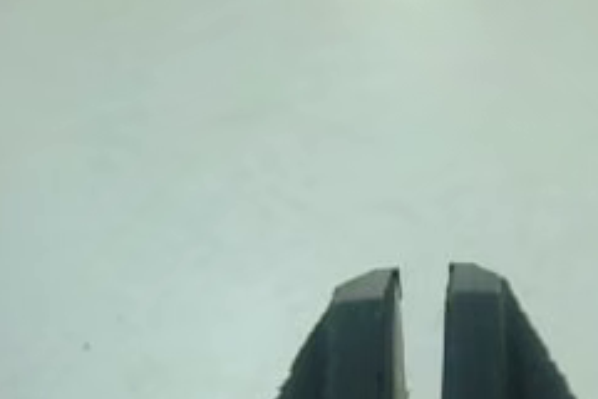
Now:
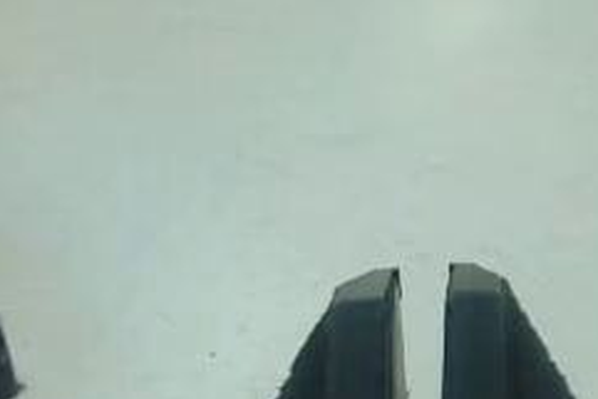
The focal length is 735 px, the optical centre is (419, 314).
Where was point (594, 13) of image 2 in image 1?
out of view
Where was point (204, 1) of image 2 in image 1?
out of view
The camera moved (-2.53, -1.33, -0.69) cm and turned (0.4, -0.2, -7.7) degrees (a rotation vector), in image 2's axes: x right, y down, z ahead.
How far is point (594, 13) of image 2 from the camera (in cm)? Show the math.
Same point in image 1: out of view, so can't triangulate
Depth: about 40.2 cm
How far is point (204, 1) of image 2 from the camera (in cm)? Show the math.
Same point in image 1: out of view, so can't triangulate
Depth: about 30.8 cm
